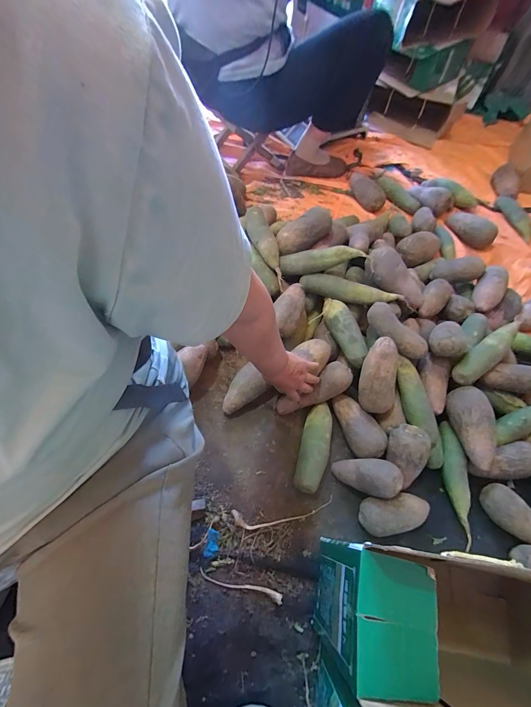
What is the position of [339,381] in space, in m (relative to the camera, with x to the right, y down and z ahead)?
(0.162, 0.061, 0.661)

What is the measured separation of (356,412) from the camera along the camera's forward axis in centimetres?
66.5

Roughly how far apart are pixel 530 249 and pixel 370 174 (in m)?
0.61

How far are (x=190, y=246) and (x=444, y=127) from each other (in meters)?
1.55

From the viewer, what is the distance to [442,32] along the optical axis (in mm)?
1023

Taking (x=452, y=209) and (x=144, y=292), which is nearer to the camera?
(x=144, y=292)

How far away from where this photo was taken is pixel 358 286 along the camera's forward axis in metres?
0.71

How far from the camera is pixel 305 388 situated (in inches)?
24.30

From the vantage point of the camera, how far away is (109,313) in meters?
0.15

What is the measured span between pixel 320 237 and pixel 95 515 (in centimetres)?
69.9

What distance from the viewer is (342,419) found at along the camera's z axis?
0.67 metres

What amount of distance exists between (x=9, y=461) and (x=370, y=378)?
0.57 metres

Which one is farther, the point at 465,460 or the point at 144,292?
the point at 465,460

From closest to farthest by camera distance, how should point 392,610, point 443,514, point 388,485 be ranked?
point 392,610 → point 388,485 → point 443,514

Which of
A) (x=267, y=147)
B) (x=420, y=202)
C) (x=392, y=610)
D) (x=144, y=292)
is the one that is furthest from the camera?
(x=267, y=147)

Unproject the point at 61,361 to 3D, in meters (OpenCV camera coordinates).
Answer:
(-0.099, 0.004, 0.152)

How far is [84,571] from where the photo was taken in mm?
240

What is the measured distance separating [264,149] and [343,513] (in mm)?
1172

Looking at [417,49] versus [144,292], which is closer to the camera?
[144,292]

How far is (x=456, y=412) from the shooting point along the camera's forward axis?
0.62 meters

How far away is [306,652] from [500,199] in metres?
1.40

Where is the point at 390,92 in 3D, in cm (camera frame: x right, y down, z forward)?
(47.5, -99.4, 117.0)

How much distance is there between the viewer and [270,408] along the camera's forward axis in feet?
2.36
